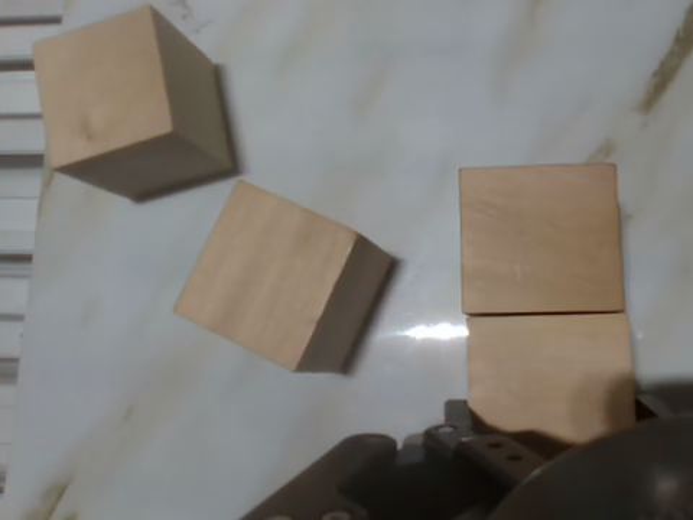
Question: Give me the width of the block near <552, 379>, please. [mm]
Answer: The physical width of the block near <552, 379> comes out to 50 millimetres.

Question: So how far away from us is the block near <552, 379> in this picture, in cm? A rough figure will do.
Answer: From where the picture was taken, the block near <552, 379> is about 20 centimetres away.

